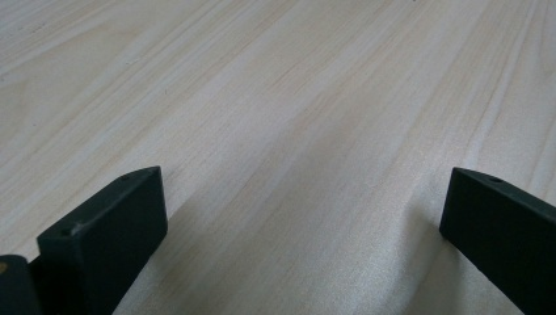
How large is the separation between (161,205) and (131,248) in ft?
0.055

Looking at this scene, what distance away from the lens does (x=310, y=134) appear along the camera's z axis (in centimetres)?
11.6

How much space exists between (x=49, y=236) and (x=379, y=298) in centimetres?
8.9

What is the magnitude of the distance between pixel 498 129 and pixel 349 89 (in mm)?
64

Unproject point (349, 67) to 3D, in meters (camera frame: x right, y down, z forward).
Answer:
(0.033, -0.042, 0.132)

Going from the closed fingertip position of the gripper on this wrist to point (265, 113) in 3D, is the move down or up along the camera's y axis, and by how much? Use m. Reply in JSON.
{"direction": "up", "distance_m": 0.026}

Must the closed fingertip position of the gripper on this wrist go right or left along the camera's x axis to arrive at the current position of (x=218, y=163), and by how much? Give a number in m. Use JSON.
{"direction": "left", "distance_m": 0.033}

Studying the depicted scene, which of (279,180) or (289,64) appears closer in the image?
(279,180)

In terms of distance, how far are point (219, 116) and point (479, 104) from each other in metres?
0.113

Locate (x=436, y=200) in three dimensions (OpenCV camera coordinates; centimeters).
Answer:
(5.8, 1.6, 10.4)

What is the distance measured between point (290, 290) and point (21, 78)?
5.84 inches

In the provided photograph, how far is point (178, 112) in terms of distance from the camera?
0.120 m

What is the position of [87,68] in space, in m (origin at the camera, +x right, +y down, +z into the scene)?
(-0.088, -0.041, 0.131)

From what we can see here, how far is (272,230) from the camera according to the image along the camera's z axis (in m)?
0.099

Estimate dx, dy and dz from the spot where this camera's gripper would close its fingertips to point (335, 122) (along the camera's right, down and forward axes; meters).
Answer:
(0.014, -0.022, 0.005)

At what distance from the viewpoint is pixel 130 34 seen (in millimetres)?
141

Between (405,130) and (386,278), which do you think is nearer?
(386,278)

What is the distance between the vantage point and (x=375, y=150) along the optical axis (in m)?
0.113

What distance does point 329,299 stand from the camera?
3.53 inches

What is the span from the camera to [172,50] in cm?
13.6

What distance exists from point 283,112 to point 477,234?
0.079 meters

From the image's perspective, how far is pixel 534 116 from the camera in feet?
0.397

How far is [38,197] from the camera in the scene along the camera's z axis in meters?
0.103

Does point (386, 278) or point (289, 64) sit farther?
point (289, 64)

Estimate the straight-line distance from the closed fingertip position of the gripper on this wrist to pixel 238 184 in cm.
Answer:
2.6
